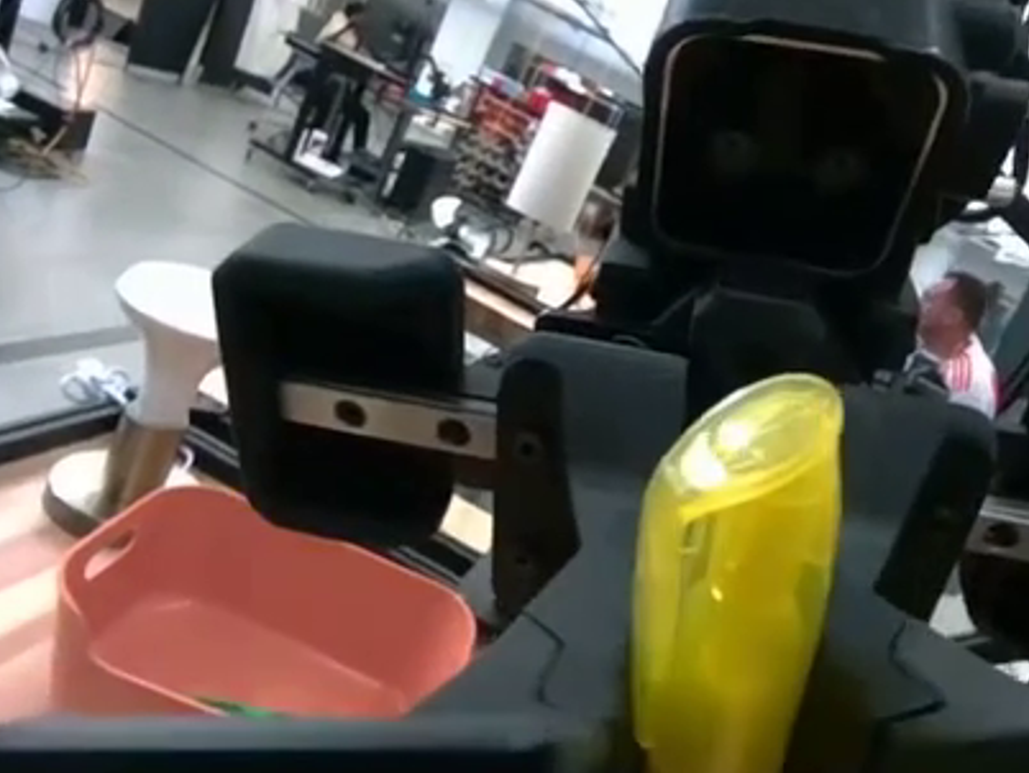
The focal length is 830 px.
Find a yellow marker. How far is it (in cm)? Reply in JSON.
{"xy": [735, 582], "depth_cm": 6.6}
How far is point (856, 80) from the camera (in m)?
0.135
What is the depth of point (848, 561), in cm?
11.9
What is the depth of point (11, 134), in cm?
373.2
